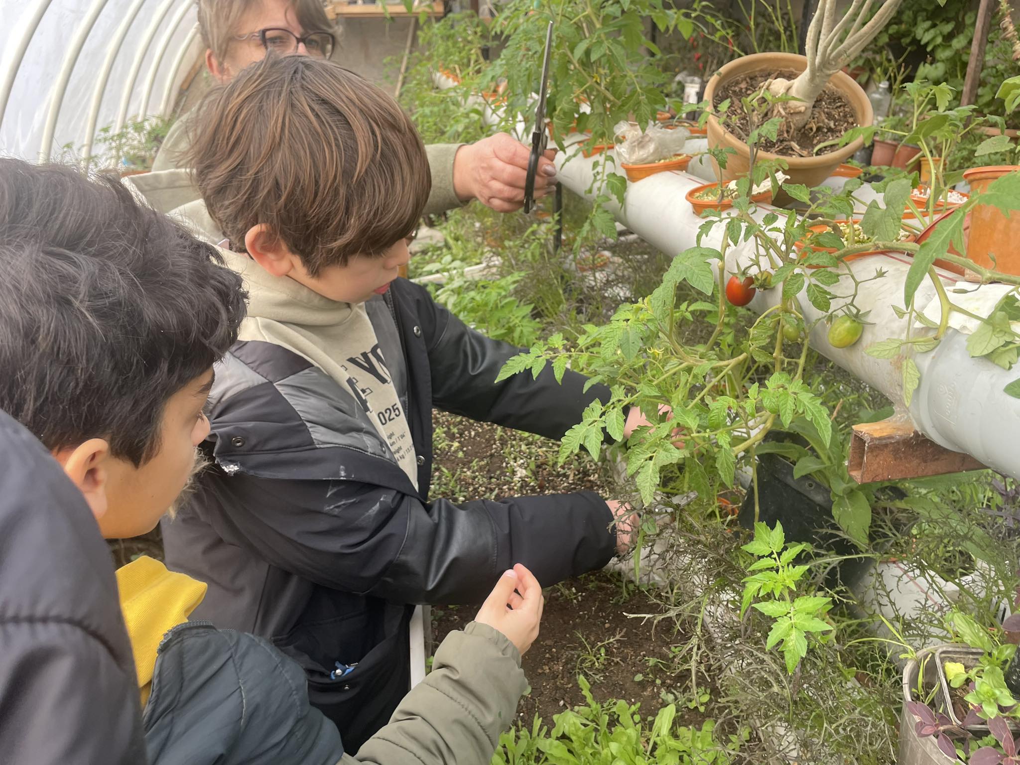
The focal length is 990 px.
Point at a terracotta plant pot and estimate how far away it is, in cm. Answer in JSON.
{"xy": [797, 165], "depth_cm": 113.3}
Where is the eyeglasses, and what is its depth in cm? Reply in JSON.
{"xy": [293, 42], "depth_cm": 136.7}
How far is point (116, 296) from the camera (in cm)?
68.3
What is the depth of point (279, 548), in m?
0.974
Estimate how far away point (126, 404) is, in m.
0.692
